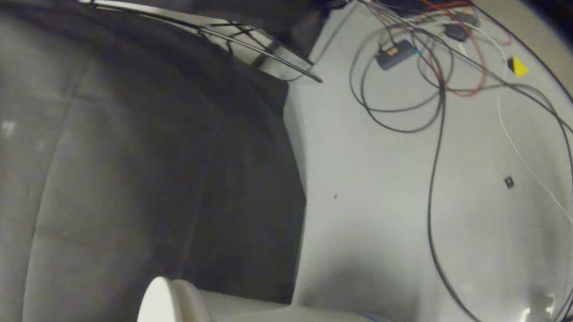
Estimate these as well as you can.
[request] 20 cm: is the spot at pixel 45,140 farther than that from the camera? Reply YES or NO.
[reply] YES
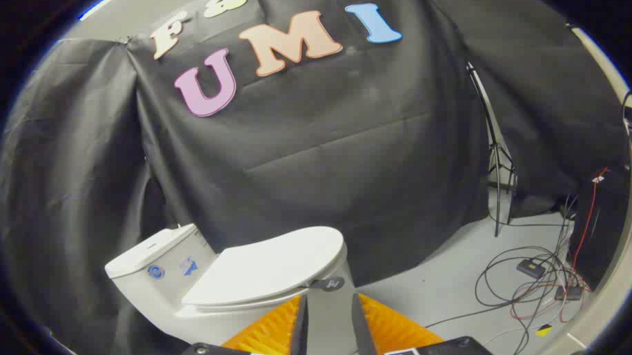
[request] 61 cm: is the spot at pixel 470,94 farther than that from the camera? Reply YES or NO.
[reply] YES
